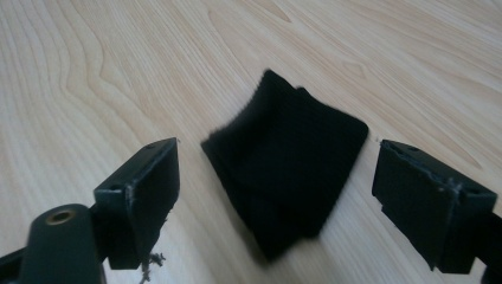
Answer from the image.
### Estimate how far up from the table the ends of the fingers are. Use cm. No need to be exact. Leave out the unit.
5

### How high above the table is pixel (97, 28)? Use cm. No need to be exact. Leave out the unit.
0

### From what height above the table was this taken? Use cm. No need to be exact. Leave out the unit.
15

